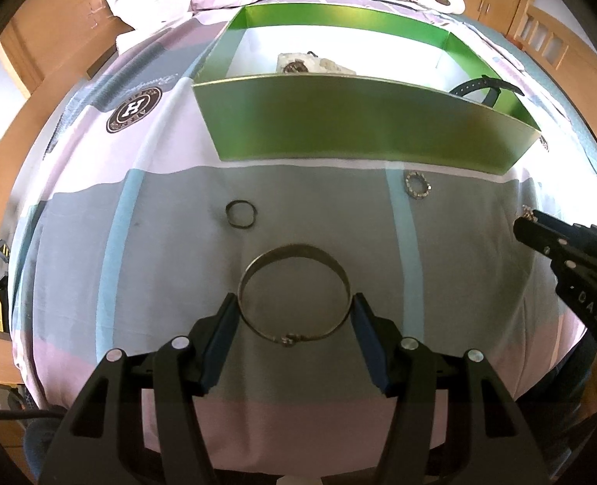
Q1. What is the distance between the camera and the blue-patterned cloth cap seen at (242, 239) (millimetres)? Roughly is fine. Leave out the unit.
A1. not visible

Q2. Which is the closer of the two, the spot at (292, 85) or the green box seen at (352, 119)?
A2. spot at (292, 85)

Q3. What is the direct line distance between the spot at (238, 319) and the spot at (118, 294) (millimetres)? Roughly is fine. Leave out the unit.
A3. 95

